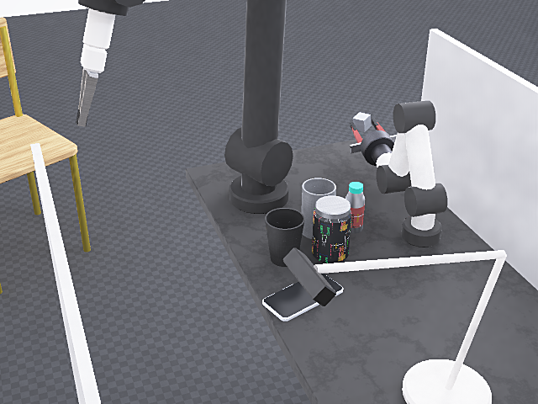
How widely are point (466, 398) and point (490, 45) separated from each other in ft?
13.72

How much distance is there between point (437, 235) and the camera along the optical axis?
157.2cm

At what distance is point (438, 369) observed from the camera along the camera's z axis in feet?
4.08

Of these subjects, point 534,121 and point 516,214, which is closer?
point 534,121

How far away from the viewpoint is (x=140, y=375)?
234.8 cm

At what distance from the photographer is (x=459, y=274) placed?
1499 millimetres

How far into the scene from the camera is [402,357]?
4.252 feet

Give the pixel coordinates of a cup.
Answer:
(283, 236)

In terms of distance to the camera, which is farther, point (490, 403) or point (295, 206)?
point (295, 206)

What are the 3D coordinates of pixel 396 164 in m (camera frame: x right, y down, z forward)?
(0.278, -0.082, 1.609)

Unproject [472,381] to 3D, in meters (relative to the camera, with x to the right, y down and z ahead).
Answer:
(0.337, 0.298, 1.222)

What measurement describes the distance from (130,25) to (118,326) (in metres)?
3.25

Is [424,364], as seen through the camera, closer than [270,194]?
Yes

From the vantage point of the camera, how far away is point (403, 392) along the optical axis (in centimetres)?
120.8

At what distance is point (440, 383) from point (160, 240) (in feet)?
6.30

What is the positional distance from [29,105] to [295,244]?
3021 mm

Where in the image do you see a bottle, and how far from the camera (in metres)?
(356, 206), 1.587 metres

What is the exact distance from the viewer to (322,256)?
1.52 meters

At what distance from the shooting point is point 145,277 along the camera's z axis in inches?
109.54
